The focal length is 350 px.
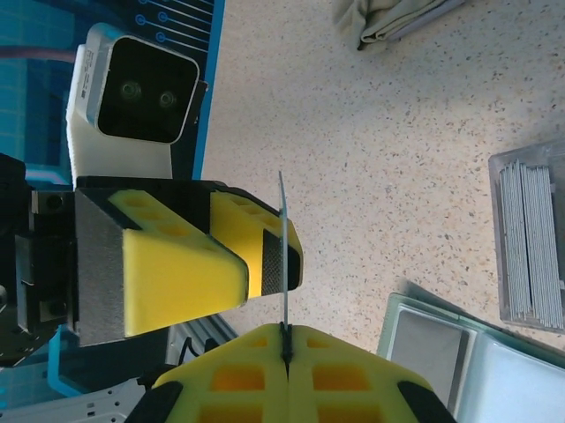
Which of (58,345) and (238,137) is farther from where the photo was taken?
(58,345)

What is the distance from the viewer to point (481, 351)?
0.249 metres

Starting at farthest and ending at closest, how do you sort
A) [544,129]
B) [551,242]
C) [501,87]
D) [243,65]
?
[243,65]
[501,87]
[544,129]
[551,242]

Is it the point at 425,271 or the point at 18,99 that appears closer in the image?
the point at 425,271

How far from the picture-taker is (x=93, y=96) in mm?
146

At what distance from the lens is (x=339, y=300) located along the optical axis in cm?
37.7

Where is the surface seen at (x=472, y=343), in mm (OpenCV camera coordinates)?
(141, 96, 255)

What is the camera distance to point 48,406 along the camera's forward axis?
39.2 centimetres

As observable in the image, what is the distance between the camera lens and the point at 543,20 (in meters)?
0.233

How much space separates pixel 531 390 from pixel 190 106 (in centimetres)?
27.1

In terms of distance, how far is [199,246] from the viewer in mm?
109

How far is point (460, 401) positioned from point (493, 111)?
0.220m

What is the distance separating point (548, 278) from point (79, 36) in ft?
2.419

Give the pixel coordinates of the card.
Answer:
(285, 255)

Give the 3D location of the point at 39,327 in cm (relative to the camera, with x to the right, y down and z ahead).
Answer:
(-10.2, 4.7, 14.2)

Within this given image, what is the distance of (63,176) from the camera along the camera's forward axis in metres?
0.638

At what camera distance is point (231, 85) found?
603 mm

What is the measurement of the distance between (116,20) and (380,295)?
25.77 inches
